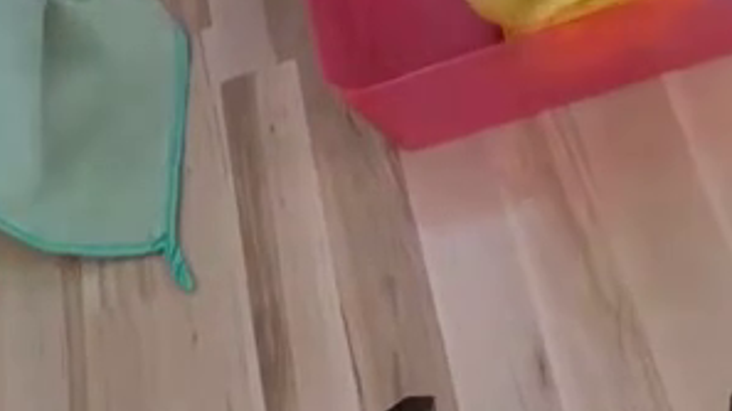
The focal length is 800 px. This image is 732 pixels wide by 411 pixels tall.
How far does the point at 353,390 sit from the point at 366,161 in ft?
0.387

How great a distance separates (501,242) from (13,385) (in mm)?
253

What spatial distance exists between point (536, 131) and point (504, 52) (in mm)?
61

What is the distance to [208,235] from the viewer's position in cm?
42.7

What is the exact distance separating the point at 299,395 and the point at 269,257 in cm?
7.3

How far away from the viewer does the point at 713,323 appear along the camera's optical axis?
0.322m

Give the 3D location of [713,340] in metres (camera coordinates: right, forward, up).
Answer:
(0.148, 0.319, -0.057)

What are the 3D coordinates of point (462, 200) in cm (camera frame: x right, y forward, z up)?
(4.7, 38.8, 0.2)

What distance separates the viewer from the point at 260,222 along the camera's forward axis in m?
0.420

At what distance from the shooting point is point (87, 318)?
42.9 centimetres

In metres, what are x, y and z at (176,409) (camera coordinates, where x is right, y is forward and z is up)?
(-0.088, 0.390, -0.097)

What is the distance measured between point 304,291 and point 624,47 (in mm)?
189

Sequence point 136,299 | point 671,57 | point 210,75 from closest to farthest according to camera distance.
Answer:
point 671,57 < point 136,299 < point 210,75

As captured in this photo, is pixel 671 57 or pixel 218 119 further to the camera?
pixel 218 119

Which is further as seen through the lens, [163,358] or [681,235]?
[163,358]

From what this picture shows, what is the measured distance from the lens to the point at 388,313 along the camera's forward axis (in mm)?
376

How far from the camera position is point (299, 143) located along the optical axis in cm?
43.3

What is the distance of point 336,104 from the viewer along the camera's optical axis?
1.431 ft

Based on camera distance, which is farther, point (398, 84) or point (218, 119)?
point (218, 119)

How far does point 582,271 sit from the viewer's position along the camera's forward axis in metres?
0.353

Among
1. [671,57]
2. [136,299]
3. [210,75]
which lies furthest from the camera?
[210,75]

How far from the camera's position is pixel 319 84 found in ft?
1.461

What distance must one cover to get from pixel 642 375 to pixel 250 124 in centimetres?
24.5
